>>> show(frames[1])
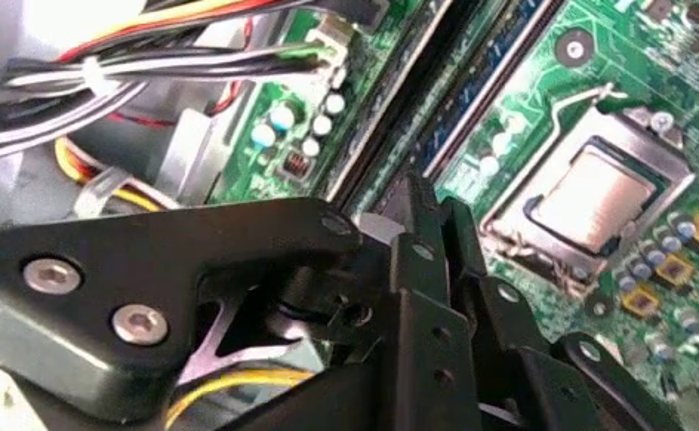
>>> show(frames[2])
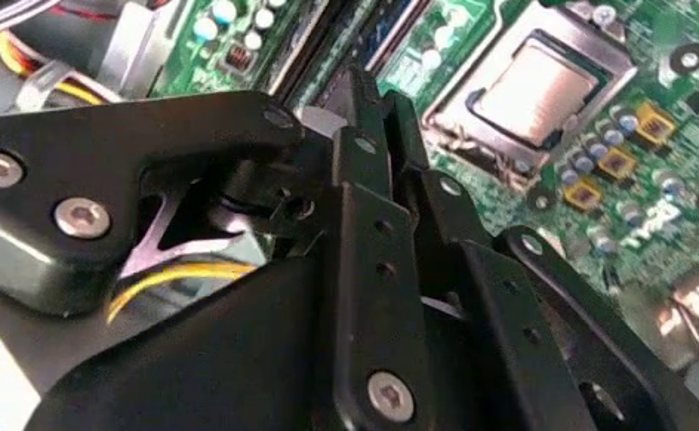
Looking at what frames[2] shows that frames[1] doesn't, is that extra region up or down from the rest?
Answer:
down
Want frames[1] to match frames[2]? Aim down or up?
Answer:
down
